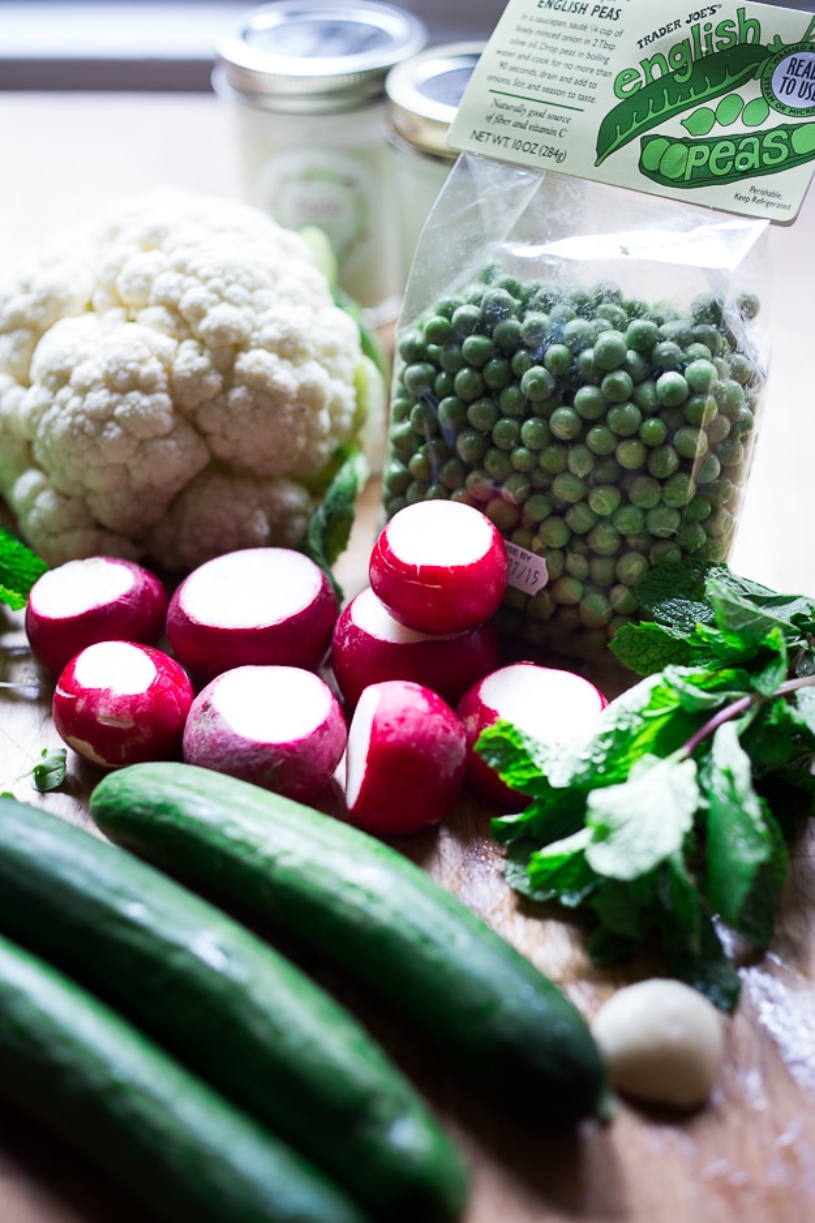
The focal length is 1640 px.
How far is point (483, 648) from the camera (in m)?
0.45
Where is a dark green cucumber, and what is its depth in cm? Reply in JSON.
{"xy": [364, 926], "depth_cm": 36.7}
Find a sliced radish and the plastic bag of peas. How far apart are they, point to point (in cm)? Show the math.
Sliced radish: pixel (252, 613), depth ≈ 44.7 cm
Plastic bag of peas: pixel (579, 385), depth ≈ 43.9 cm
Offset across the image ≈ 10.8 cm
Depth offset = 44.7 - 43.9 = 0.8 cm
Distance = √(offset across the image² + depth offset²) = √(10.8² + 0.8²) = 10.8 cm
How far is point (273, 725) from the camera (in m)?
0.41
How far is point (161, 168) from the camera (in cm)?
70.3
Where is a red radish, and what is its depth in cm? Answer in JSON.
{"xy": [407, 652], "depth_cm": 43.9}
